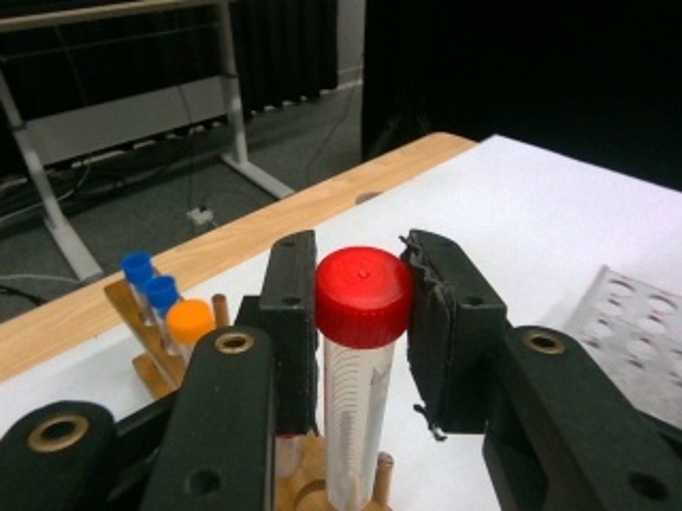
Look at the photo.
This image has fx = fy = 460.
For the spot at (220, 137) and the spot at (666, 324), which is farther from the camera?
The spot at (220, 137)

The spot at (322, 194) is how far from the camera?
~0.60 m

What's the range from the camera to the spot at (135, 196)?
~1.79 m

Tell me the distance from the camera to the spot at (54, 111).
~1.74 m

Estimate how far from the lens the spot at (550, 324) is.
~0.39 m

How far back from the lens is the spot at (350, 135)?
~2.28 m

